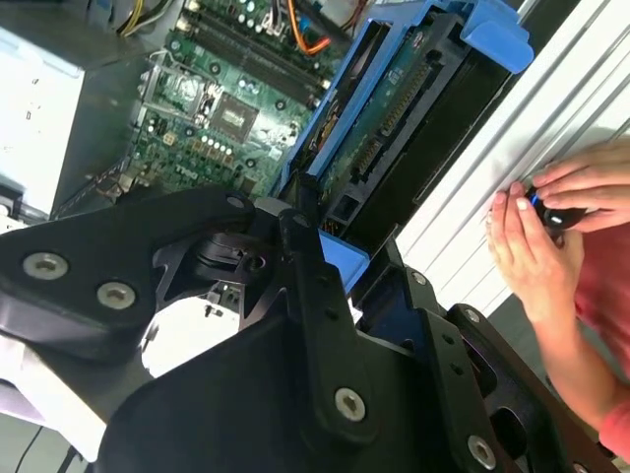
> Please report how much more distance separates the camera from the surface at (x=523, y=55) than from the surface at (x=260, y=408).
about 34 mm
> What is the Euclidean distance between the surface at (x=553, y=116) and the surface at (x=523, y=55)?
about 413 mm
> Could you check which is nearer to the camera, the surface at (x=220, y=204) or the surface at (x=40, y=172)?
the surface at (x=220, y=204)
> What's the z-distance of the surface at (x=240, y=182) from the camera?
about 461 mm
> Compute the norm of the vector from the surface at (x=220, y=204) to the surface at (x=260, y=408).
about 56 mm
> What's the camera depth reading for the surface at (x=148, y=106)?
about 404 mm
